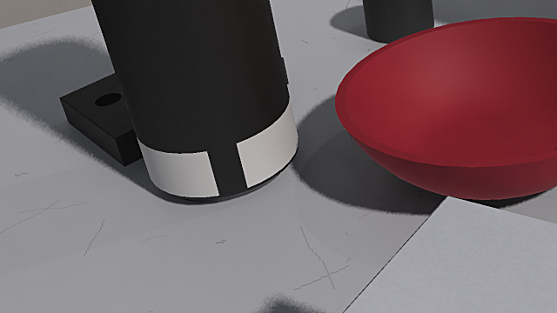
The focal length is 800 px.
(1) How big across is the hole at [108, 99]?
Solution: 11 millimetres
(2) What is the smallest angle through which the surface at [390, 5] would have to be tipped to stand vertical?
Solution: 0°
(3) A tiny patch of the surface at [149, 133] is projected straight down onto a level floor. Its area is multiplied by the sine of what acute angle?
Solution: 0°
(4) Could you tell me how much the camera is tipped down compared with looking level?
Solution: 31°
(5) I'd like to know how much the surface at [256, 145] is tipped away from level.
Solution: 90°
